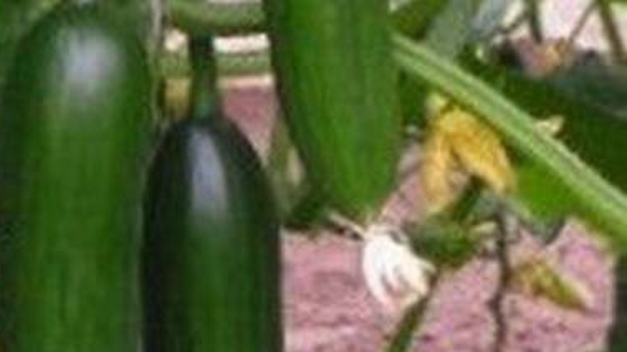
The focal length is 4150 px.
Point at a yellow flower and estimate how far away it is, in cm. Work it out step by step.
Position in the image: (462, 157)
Opposite edges: (444, 104), (497, 192)
Span in pixels = √((497 - 444)² + (192 - 104)²) = 103 px
True span ≈ 2.7 cm
Depth = focal length × true span / span in pixels = 4150 × 2.7 / 103 = 108.8 cm
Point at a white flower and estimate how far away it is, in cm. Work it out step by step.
Position in the image: (394, 268)
Opposite edges: (368, 228), (414, 303)
Span in pixels = √((414 - 368)² + (303 - 228)²) = 88 px
True span ≈ 2.1 cm
Depth = focal length × true span / span in pixels = 4150 × 2.1 / 88 = 99.0 cm
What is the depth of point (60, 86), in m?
1.004
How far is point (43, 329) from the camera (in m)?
1.002
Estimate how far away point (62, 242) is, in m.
1.006
